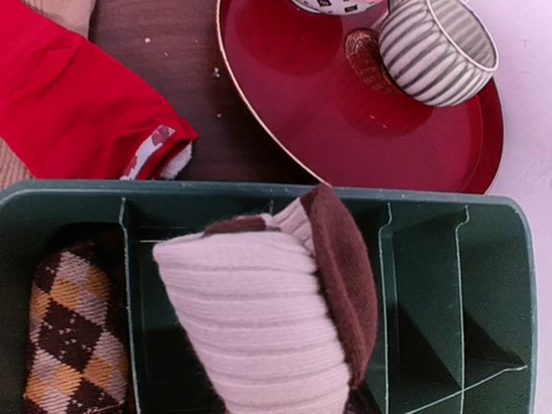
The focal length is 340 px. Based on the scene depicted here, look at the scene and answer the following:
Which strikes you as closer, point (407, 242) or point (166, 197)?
point (166, 197)

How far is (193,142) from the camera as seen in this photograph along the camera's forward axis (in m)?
0.214

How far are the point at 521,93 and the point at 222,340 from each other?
0.376 m

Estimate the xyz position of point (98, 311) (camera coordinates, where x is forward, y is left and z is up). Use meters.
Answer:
(0.136, 0.081, -0.047)

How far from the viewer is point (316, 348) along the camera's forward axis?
0.067 m

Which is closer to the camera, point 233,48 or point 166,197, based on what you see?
point 166,197

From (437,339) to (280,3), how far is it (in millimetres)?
286

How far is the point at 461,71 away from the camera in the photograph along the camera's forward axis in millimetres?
217

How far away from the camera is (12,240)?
0.372ft

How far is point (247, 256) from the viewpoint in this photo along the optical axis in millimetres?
68

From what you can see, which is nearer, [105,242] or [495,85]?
[105,242]

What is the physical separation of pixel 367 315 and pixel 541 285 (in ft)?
1.095

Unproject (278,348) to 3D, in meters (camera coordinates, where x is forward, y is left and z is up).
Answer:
(0.065, 0.000, -0.028)

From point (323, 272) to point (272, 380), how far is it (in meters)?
0.026

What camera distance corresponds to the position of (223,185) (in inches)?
5.04

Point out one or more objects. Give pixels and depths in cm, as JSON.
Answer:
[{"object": "cream-and-brown roll", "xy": [262, 323], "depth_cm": 6.5}, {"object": "argyle roll", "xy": [71, 333], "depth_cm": 12.5}]

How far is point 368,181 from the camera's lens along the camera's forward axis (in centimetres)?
25.0

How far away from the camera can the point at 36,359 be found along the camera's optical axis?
117 millimetres
